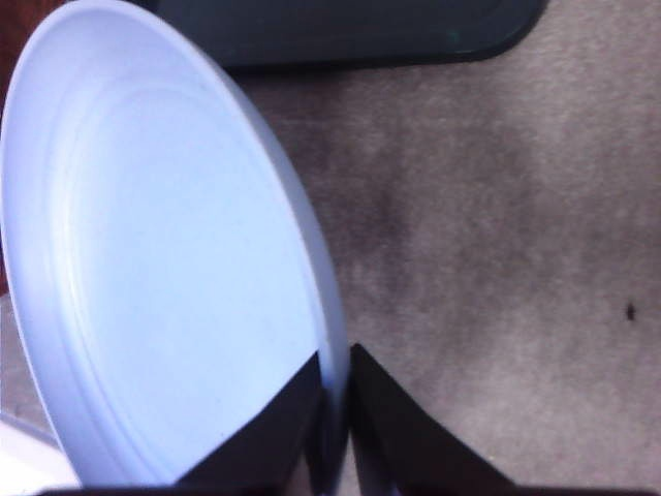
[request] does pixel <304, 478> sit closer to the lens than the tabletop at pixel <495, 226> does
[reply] Yep.
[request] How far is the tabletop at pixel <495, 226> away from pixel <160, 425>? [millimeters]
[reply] Roughly 160 millimeters in a straight line.
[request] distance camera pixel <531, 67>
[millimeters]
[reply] The camera is 172 millimeters from pixel <531, 67>.
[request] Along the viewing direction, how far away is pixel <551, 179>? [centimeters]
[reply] 16.8 centimeters from the camera.
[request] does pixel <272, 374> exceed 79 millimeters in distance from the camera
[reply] Yep.
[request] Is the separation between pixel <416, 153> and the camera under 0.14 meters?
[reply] Nope.
